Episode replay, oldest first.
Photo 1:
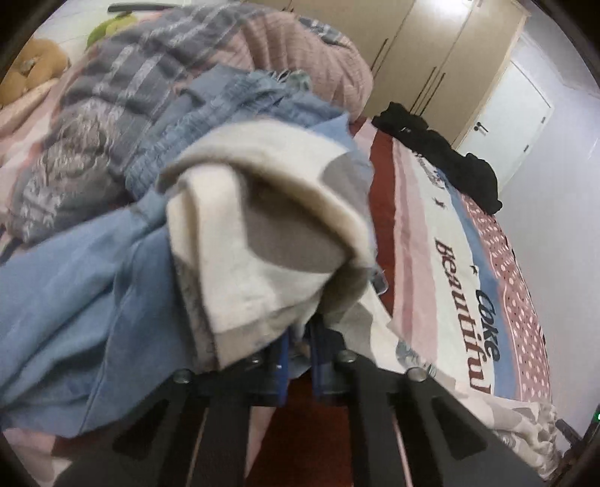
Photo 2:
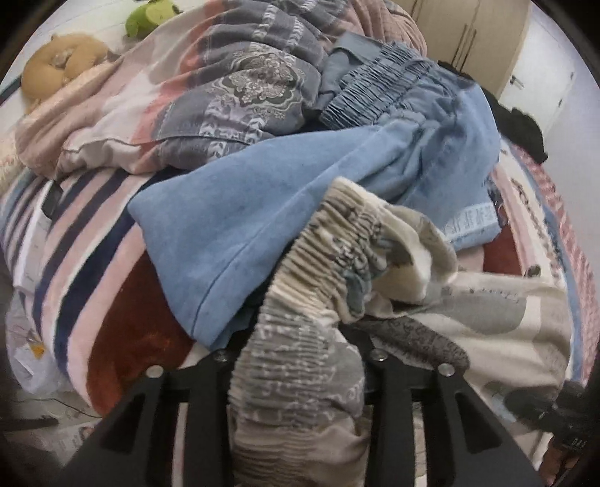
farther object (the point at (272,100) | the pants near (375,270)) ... the point at (272,100)
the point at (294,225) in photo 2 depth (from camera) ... 8.8 cm
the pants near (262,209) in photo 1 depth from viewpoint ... 7.1 cm
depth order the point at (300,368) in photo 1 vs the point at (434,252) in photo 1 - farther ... the point at (434,252) in photo 1
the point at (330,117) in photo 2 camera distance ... 21.7 cm
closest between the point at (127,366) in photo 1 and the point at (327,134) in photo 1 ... the point at (127,366) in photo 1
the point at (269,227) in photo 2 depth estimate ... 8.5 cm
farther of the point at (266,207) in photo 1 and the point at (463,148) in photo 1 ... the point at (463,148) in photo 1
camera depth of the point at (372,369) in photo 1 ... 6.9 cm
